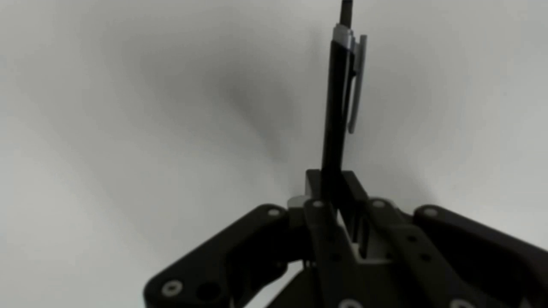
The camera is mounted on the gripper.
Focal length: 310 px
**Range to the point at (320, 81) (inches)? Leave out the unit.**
7.7

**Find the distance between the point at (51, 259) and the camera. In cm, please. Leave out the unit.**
25.1

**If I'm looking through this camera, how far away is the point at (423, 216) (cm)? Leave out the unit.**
11.9

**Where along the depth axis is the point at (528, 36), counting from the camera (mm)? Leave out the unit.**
183

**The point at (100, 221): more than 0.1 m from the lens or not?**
Yes.

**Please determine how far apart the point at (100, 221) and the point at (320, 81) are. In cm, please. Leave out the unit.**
19.1

